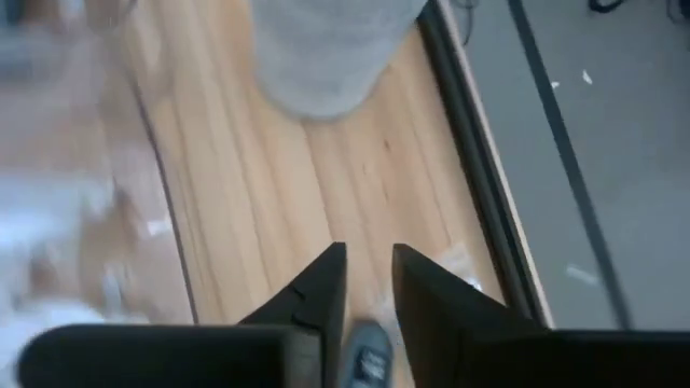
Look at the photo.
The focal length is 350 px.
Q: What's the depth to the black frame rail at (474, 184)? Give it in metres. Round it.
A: About 0.30 metres
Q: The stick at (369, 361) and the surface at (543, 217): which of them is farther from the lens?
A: The surface at (543, 217)
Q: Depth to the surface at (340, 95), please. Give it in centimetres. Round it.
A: About 24 centimetres
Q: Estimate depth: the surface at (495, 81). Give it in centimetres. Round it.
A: About 135 centimetres
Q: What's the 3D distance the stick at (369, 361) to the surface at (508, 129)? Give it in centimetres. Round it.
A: About 130 centimetres
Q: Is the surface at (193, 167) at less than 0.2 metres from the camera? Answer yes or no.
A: No
